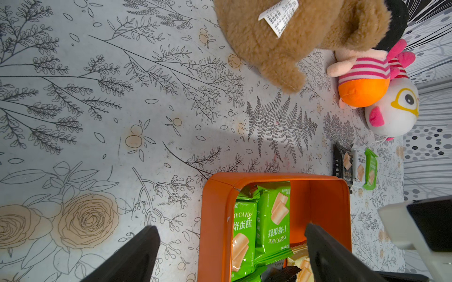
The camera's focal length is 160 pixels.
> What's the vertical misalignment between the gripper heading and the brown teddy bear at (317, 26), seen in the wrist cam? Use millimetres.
up 110
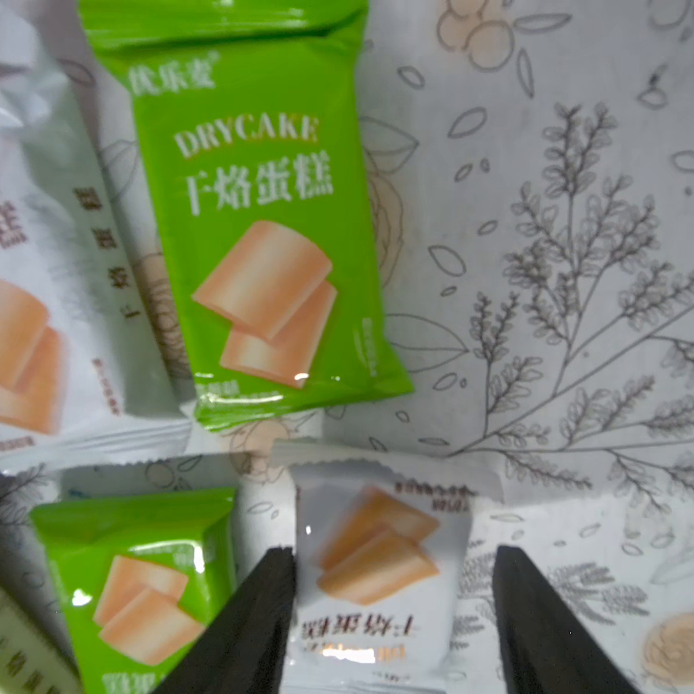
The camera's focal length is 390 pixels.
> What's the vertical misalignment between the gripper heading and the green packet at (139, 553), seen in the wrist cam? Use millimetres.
up 4
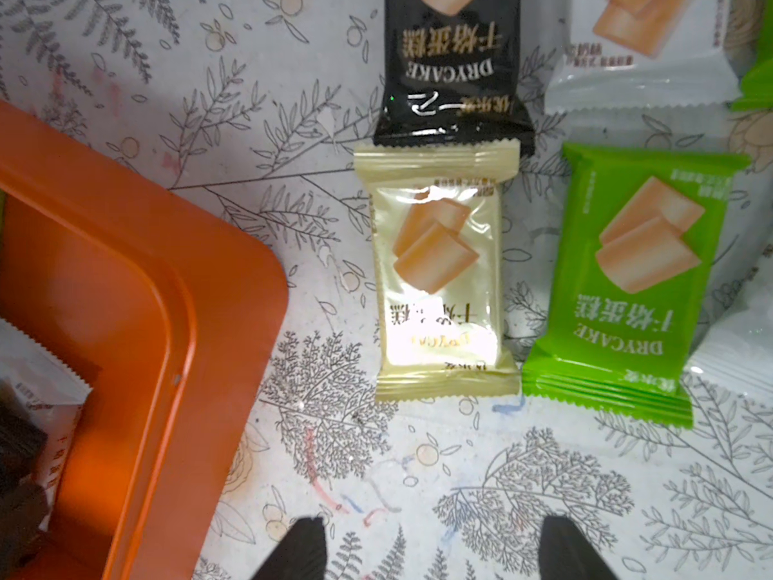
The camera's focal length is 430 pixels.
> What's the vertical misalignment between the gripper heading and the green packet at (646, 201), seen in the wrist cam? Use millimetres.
up 53
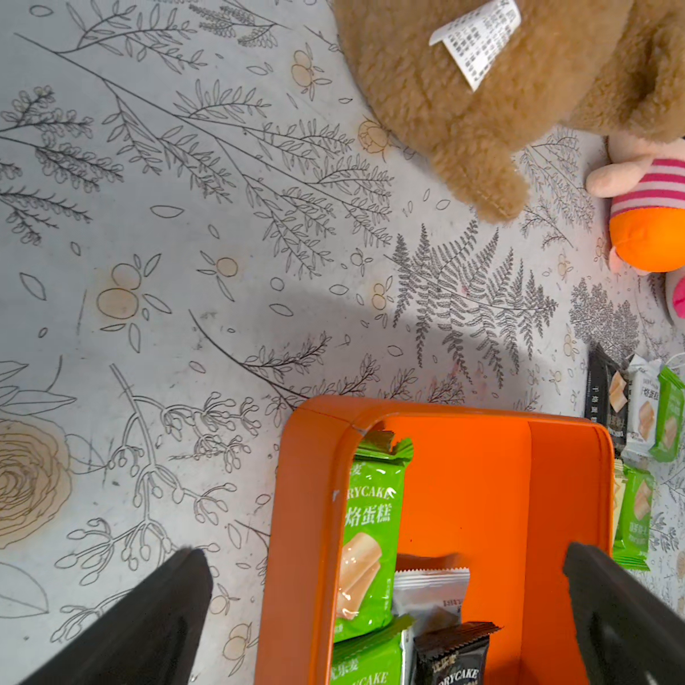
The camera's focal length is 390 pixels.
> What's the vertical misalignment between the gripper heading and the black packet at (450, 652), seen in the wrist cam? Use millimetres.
down 116
